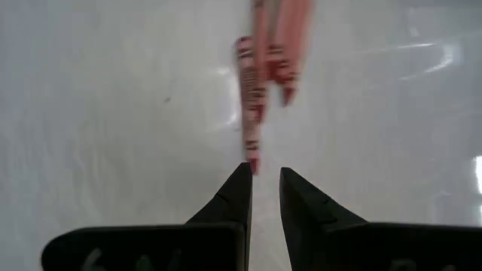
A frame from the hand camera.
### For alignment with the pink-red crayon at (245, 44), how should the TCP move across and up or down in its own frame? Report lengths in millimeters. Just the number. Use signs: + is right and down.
-10, -56

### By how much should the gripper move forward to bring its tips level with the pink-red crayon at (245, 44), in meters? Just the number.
0.075

